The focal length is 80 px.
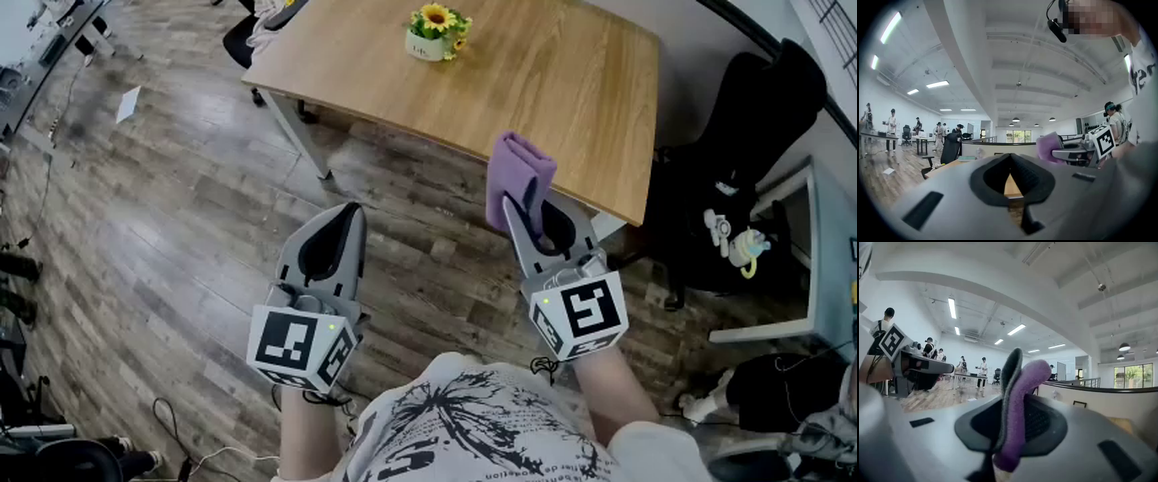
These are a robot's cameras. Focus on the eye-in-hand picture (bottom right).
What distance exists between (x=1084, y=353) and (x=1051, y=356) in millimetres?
2131

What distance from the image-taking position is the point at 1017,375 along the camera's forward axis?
9.4 cm

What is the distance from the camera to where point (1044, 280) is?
1.436 metres

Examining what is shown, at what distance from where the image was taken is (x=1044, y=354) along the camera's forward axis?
579.4cm

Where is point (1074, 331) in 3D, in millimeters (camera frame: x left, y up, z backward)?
(-1936, 836, -1944)

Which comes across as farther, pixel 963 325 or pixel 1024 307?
pixel 963 325

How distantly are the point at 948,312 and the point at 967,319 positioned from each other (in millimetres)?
977

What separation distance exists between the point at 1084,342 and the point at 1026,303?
2780mm

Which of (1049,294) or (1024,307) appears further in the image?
(1049,294)

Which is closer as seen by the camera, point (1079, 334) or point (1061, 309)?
point (1061, 309)

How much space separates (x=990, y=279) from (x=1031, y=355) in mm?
5748

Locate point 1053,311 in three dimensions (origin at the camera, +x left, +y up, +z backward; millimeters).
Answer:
(-975, 1069, -1474)

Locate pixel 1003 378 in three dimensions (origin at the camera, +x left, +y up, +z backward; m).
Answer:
(0.006, -0.020, -0.098)

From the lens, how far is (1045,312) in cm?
134.0

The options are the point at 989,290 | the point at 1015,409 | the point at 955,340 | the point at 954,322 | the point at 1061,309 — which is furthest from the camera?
the point at 955,340

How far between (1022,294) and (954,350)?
5.278 m

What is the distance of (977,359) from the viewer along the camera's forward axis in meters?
5.392

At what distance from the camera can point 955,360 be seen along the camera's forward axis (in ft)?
15.926

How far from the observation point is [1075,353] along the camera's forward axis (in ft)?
13.397

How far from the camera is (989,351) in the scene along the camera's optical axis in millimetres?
5727

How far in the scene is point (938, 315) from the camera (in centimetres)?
316.6

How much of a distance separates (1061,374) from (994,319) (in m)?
4.116

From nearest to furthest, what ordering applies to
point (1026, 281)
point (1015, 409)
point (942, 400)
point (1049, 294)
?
point (1015, 409), point (1026, 281), point (1049, 294), point (942, 400)
